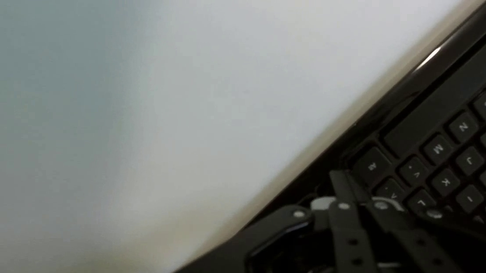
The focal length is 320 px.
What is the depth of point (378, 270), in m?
0.09
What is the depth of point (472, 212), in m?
0.20
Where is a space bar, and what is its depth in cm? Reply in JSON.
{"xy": [451, 95], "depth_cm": 18.6}
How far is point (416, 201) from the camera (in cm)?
19.6
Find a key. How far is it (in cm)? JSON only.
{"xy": [468, 197], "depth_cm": 19.8}
